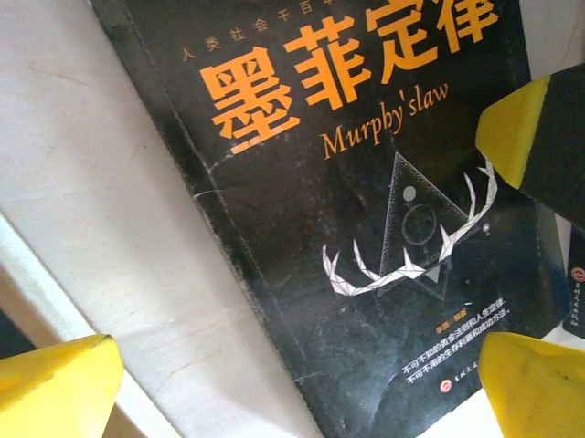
[request] How much further away from here is the point at (x=231, y=92) than the point at (x=491, y=347) in inches? Answer in a sentence.
[reply] It's 0.9 in deeper.
[request] How much further away from here is the point at (x=457, y=276) than the point at (x=180, y=219) in inches? Answer in a sentence.
[reply] It's 1.3 in deeper.
[request] How much further away from here is the point at (x=464, y=350) than the point at (x=220, y=195) in inches? Answer in a sentence.
[reply] It's 2.0 in deeper.
